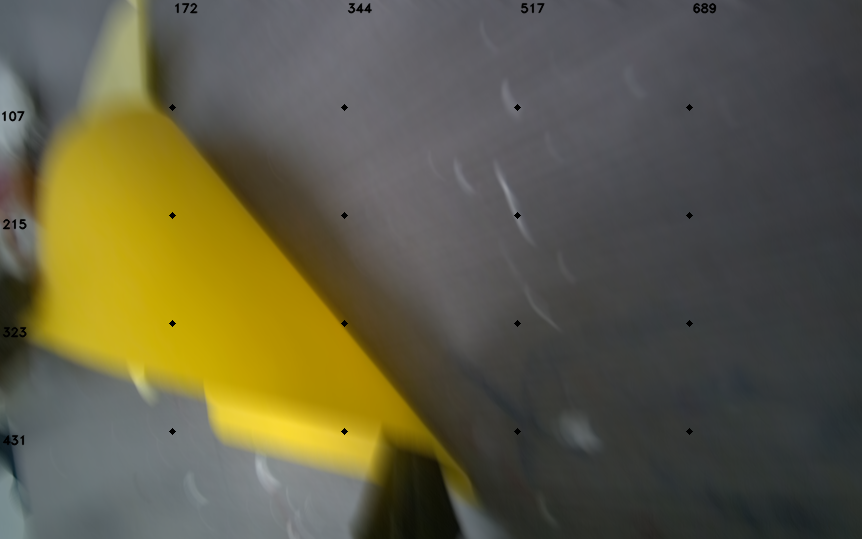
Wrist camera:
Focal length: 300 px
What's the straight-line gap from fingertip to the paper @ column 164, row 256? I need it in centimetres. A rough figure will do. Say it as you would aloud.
Nine centimetres
